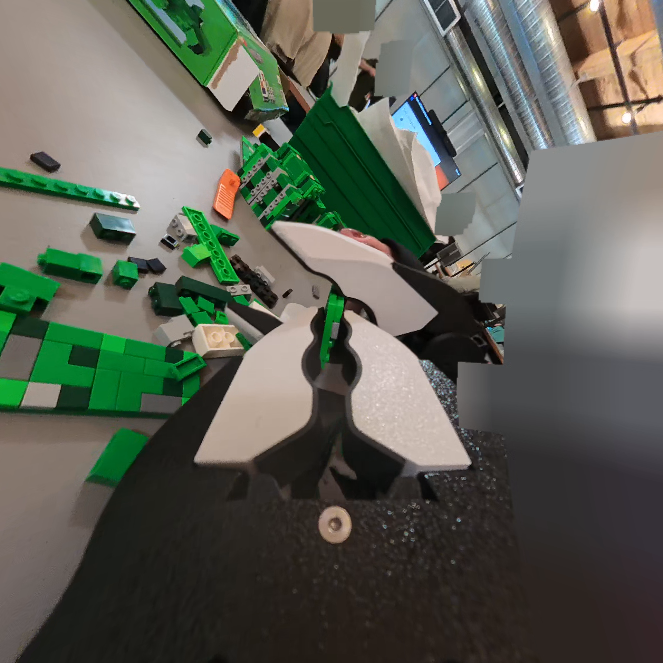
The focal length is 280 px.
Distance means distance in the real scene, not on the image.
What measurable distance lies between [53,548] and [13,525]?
12mm

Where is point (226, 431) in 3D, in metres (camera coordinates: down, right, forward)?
(0.025, -0.026, 0.070)

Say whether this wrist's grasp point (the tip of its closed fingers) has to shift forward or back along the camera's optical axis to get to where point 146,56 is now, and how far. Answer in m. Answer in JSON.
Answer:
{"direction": "forward", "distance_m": 0.143}

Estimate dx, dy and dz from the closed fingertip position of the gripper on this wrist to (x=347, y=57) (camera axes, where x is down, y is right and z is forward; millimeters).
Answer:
(-322, 19, 192)

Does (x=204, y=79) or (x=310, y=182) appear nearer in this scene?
(x=310, y=182)

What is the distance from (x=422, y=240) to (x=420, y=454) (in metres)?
0.481

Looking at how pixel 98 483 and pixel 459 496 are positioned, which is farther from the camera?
pixel 98 483

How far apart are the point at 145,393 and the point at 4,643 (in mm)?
68

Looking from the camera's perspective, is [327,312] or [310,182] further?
[310,182]

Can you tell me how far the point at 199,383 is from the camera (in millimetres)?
141

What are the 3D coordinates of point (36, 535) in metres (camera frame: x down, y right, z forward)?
(0.057, -0.083, 0.078)

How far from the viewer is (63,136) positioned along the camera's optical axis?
156mm

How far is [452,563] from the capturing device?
0.148ft

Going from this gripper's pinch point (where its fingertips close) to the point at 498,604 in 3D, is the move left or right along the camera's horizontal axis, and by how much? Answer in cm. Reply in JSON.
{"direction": "right", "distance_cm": 2.5}

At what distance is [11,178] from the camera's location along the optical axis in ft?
0.392

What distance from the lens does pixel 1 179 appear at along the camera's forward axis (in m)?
0.117

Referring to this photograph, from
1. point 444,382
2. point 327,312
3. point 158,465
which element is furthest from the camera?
point 327,312

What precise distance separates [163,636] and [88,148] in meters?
0.231

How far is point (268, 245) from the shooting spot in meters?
0.276

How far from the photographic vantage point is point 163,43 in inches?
13.37

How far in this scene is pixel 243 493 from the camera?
0.061 m

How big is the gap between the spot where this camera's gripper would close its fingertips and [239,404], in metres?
0.077

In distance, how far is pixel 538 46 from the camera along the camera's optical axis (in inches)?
125.56

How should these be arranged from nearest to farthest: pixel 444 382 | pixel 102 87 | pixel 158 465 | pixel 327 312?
pixel 158 465, pixel 444 382, pixel 327 312, pixel 102 87

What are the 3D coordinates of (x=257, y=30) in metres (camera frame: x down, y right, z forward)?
(-1.578, -0.387, 1.459)

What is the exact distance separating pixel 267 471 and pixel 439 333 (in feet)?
0.403

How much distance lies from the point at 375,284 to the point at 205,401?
0.088 metres
